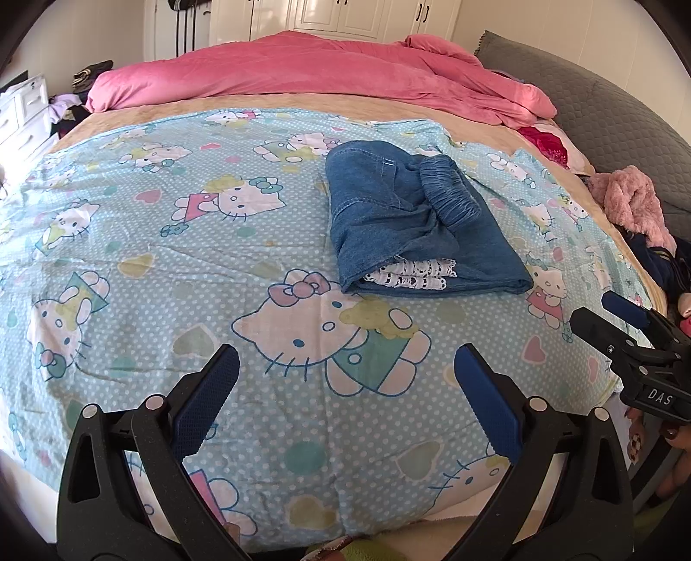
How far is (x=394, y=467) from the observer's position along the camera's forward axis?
127 mm

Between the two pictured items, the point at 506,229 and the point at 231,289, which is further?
the point at 506,229

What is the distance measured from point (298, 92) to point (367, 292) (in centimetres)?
62.3

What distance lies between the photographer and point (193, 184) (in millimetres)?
265

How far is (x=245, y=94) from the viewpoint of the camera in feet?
1.734

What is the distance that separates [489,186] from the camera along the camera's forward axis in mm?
371

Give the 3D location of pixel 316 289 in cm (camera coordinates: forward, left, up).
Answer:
(20.0, 2.1, -1.0)

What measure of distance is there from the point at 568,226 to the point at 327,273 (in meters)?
0.477

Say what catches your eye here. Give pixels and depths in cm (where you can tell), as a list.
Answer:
- blue denim pants [414, 228]: 19.2 cm
- grey headboard [605, 116]
- pink duvet [311, 73]: 54.9 cm
- light blue cartoon-cat sheet [215, 268]: 19.5 cm

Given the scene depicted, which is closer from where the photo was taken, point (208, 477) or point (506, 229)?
point (208, 477)

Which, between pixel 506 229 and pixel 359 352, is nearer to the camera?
pixel 359 352

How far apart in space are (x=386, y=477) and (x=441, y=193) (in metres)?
0.223

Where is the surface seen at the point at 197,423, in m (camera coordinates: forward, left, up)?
(0.068, 0.049, -0.049)

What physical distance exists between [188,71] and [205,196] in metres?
0.545

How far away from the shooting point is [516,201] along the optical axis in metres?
0.368

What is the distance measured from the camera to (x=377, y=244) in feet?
0.584

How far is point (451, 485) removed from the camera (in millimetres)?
123

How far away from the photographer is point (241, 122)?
387mm
